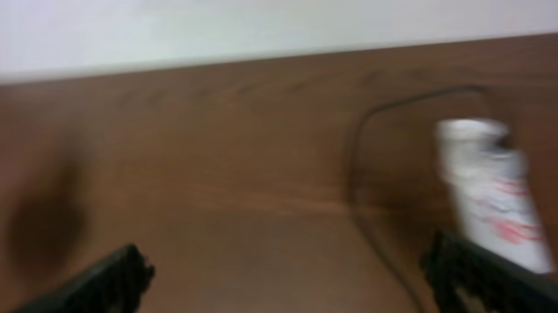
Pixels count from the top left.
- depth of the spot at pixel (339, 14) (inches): 20.1
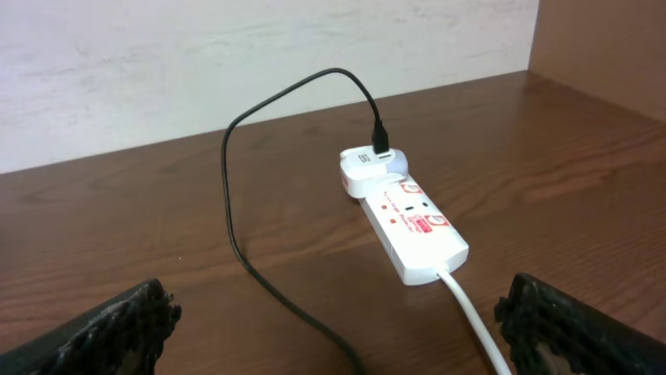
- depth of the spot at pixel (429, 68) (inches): 24.7
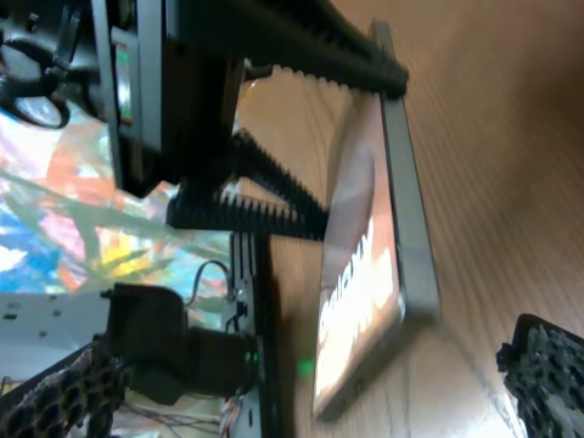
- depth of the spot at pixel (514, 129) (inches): 10.9
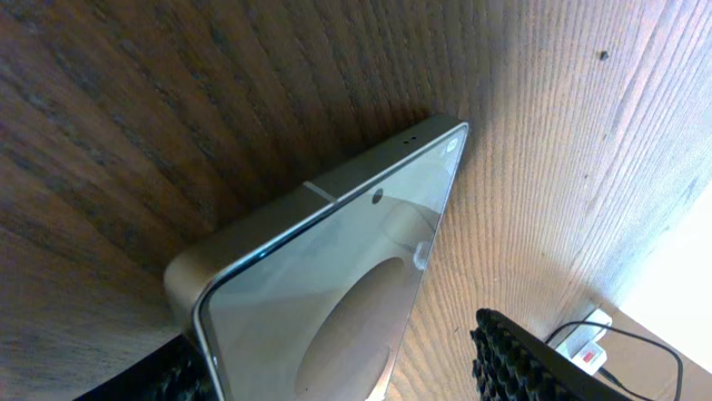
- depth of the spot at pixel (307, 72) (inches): 2.8
